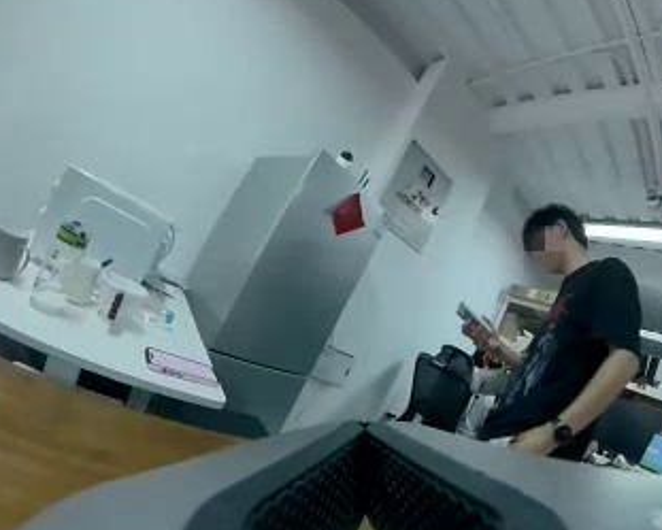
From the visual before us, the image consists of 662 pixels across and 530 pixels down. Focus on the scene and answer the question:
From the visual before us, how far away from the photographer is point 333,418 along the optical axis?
1896mm

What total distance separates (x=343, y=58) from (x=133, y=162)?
53.67 inches

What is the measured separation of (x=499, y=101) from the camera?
2166 millimetres

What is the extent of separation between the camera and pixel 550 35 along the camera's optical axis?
1.42 meters

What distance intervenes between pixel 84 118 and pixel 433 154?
1985mm

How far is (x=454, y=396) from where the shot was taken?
1.84 meters

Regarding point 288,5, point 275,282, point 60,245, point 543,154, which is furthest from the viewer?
point 543,154

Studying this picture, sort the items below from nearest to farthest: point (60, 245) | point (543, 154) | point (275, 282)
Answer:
1. point (60, 245)
2. point (275, 282)
3. point (543, 154)

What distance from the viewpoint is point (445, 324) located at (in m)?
2.34

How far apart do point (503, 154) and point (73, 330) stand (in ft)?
9.71

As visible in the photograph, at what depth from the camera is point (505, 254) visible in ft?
9.75

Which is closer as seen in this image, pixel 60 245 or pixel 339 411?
pixel 60 245

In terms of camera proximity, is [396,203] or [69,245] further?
[396,203]

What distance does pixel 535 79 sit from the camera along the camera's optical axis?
178.3cm

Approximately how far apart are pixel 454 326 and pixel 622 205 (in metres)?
1.98

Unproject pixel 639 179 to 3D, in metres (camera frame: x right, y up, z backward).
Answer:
(2.452, 0.707, -1.881)

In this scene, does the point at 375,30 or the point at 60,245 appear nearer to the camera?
the point at 60,245

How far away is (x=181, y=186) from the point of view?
147.6 centimetres

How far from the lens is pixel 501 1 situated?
1411 mm

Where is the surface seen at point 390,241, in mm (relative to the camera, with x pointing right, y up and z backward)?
(363, 145, -1931)

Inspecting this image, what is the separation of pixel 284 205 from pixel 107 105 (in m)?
1.02

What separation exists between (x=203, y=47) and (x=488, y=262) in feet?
9.07

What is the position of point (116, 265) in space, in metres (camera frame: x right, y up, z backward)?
(-0.537, 0.002, -0.731)
